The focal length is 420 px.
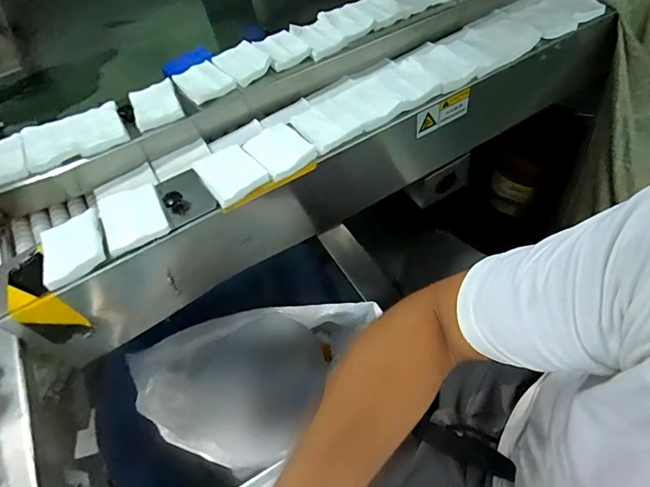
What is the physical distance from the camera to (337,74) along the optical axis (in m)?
0.72

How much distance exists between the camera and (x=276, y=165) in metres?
0.56

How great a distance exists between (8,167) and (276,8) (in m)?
0.58

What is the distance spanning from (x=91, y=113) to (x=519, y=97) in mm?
715

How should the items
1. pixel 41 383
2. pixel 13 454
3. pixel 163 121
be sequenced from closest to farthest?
1. pixel 13 454
2. pixel 163 121
3. pixel 41 383

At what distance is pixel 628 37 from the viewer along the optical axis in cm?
70.6

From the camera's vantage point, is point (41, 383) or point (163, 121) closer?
point (163, 121)

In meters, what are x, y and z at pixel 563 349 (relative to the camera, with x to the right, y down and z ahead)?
(0.162, 0.072, 0.270)

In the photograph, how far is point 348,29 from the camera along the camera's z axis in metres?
0.70

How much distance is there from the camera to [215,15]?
1.14 m

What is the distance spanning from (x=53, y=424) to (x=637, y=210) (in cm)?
146.6

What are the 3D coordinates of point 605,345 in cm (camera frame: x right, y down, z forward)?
(17.9, 6.5, 25.0)

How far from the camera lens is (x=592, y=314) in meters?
0.25

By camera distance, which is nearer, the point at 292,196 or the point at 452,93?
the point at 452,93

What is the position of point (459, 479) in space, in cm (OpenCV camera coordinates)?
(17.6, 30.6, 53.1)

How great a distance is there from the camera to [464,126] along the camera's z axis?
793mm

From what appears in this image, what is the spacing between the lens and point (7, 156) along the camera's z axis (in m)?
0.63

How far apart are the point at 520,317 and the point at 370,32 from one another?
0.61 m

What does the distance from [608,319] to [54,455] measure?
1.42m

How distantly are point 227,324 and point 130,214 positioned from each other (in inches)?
10.93

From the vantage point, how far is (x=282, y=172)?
0.55 metres

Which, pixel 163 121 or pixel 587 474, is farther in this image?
pixel 163 121

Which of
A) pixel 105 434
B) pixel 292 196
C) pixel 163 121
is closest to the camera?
pixel 163 121
